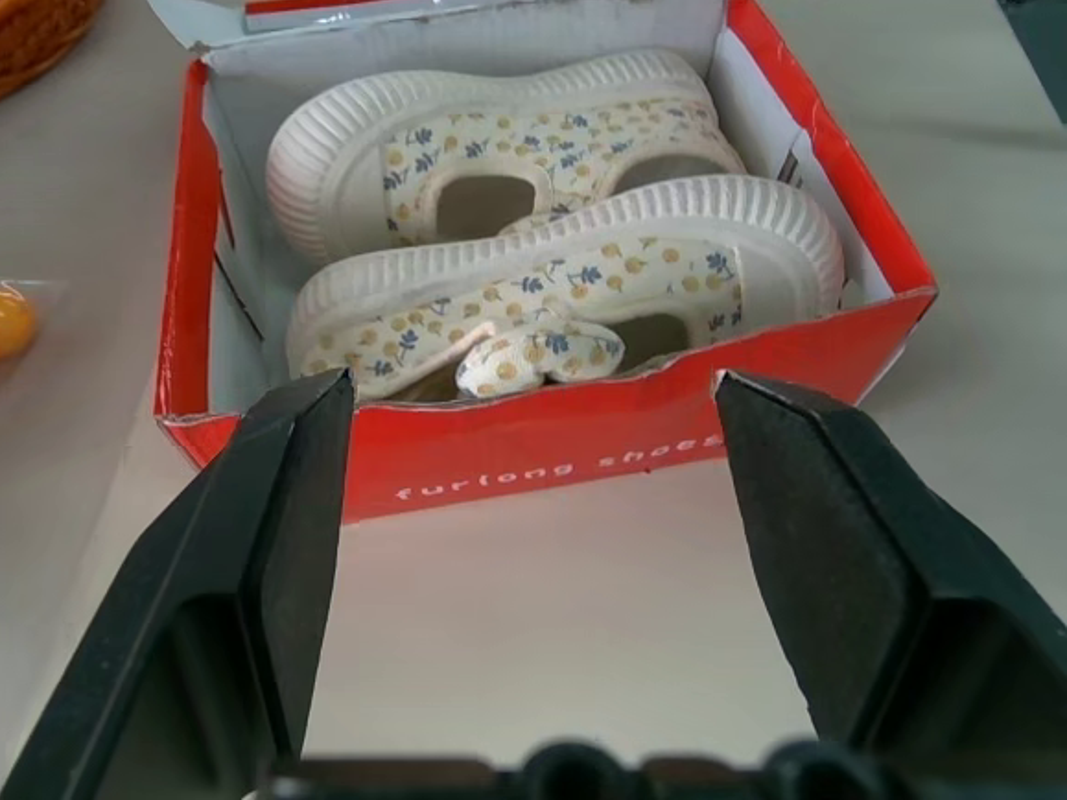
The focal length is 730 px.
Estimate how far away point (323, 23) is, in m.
0.252
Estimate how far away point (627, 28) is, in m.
0.256
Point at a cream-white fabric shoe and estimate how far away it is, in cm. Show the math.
Pixel: (397, 159)
Endpoints: (268, 181), (716, 111)
Apparent size = sqrt((716 - 268)^2 + (181 - 111)^2) = 453 px
Physical size ≈ 14.7 cm
Depth = focal length * physical size / apparent size = 730 * 14.7 / 453 = 23.7 cm
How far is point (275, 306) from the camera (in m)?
0.264
